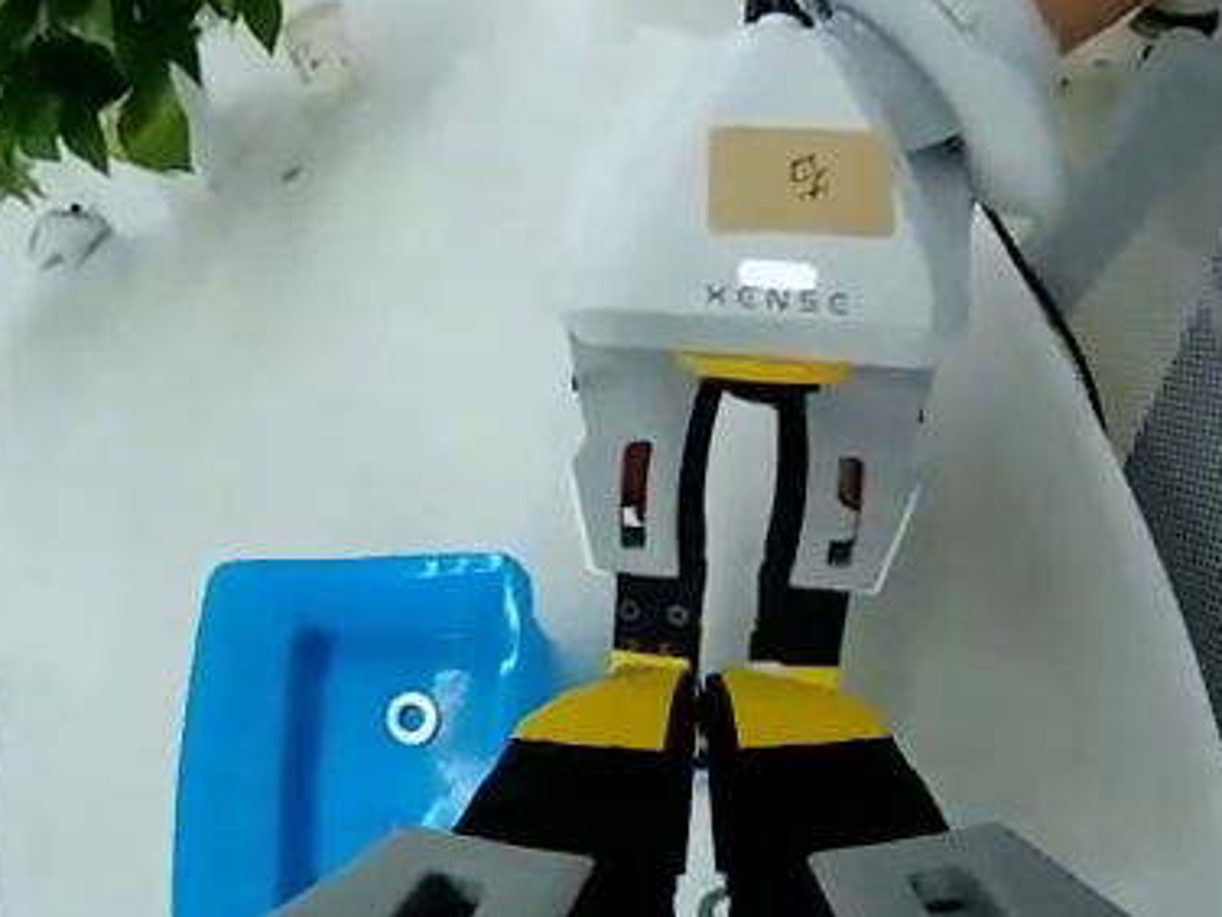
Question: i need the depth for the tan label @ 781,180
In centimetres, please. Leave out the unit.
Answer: 9

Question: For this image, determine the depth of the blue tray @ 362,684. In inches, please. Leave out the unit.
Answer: 8

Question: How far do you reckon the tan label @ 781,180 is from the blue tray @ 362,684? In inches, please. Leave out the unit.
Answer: 9

